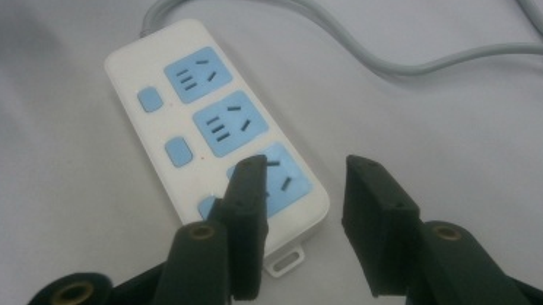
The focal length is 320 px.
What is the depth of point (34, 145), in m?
0.21
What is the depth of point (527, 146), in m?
0.20
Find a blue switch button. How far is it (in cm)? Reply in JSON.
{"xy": [177, 148], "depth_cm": 17.5}
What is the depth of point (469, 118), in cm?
21.1
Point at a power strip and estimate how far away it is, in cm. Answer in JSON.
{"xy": [205, 124], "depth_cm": 18.1}
